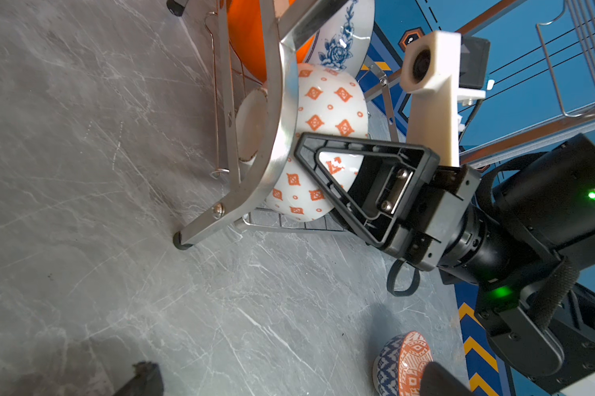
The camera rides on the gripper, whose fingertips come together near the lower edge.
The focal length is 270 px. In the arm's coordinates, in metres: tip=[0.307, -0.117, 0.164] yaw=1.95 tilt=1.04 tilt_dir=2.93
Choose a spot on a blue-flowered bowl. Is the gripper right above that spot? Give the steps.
Blue-flowered bowl: at (343, 42)
Where the gripper would land: (147, 352)
Error right in the image ≈ 0.080 m
Error up in the image ≈ 0.236 m
Image right, in the arm's axes = (cos(yaw), sin(yaw)) = (cos(1.95), sin(1.95)) = (-0.370, 0.929)
Image up, in the arm's axes = (-sin(yaw), cos(yaw)) = (-0.929, -0.370)
Move = error right * image right + error up * image up = 0.080 * (-0.370, 0.929) + 0.236 * (-0.929, -0.370) = (-0.249, -0.013) m
New position = tip + move = (0.307, -0.117) + (-0.249, -0.013) = (0.058, -0.130) m
Length of the move = sqrt((-0.249)^2 + (-0.013)^2) = 0.249 m
Lined up (within 0.02 m)? 0.249 >= 0.02, so no
